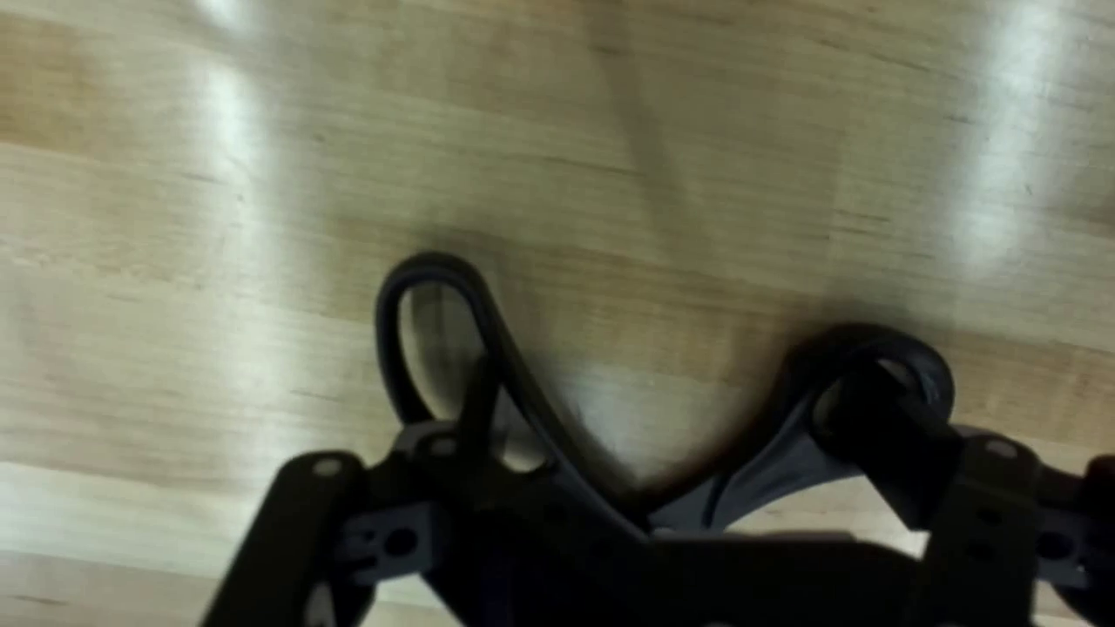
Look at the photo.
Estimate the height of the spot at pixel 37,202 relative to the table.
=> 0 mm
